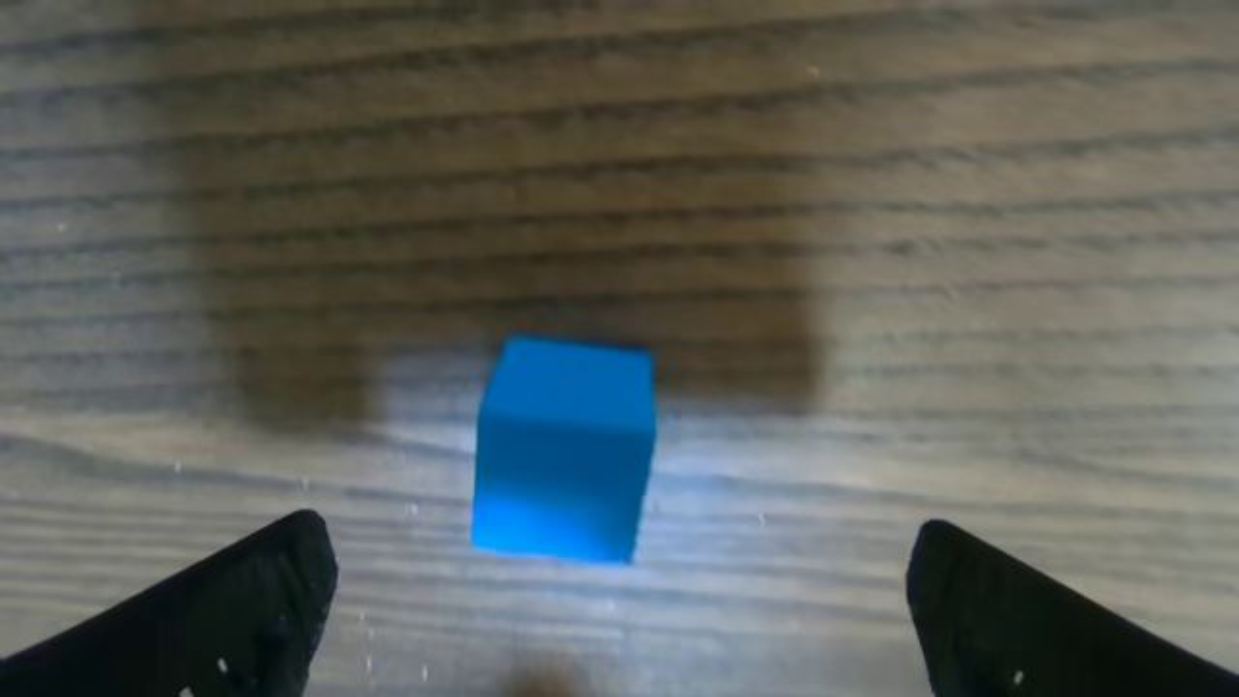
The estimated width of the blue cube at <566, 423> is 1.0 inches.
